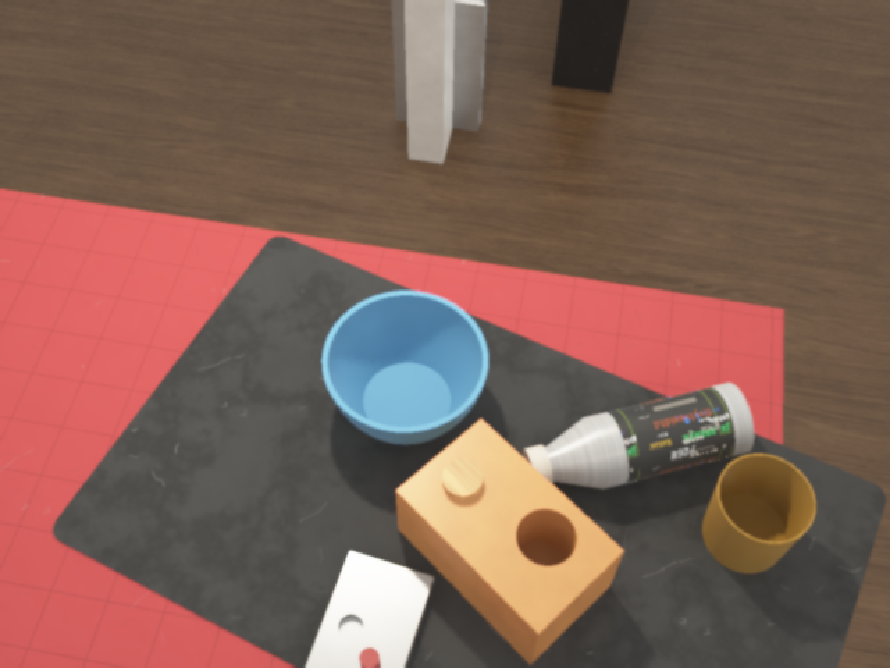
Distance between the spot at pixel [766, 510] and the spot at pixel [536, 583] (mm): 203
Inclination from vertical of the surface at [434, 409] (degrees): 90
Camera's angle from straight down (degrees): 33
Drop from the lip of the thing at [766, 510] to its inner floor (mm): 57
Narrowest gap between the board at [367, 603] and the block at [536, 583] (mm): 8
